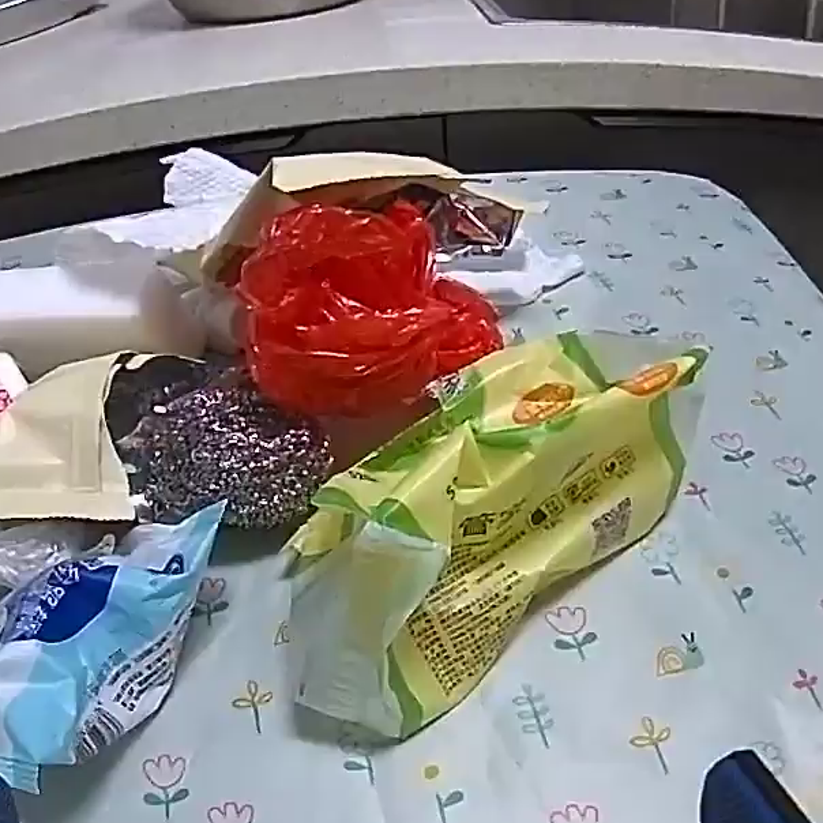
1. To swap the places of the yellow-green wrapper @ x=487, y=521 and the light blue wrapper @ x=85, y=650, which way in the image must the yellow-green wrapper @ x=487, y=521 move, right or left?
Left.
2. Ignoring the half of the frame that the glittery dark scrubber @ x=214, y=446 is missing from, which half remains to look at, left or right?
Left.
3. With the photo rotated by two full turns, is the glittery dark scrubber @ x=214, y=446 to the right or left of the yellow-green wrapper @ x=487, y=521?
Left.
